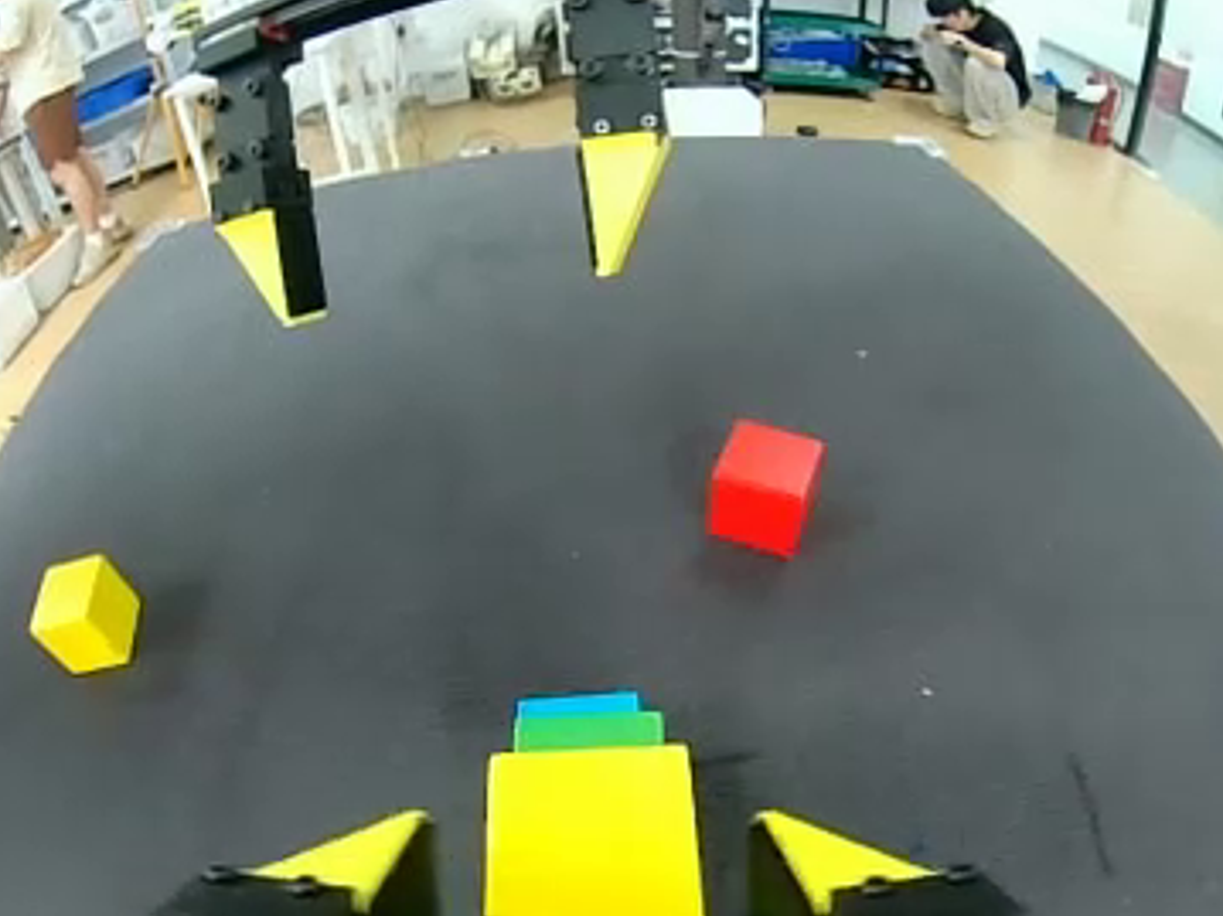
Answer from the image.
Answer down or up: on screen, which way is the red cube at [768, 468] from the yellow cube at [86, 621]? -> up
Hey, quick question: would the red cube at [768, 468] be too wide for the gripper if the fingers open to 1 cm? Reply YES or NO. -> YES
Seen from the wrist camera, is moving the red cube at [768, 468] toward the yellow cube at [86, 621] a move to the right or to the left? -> left
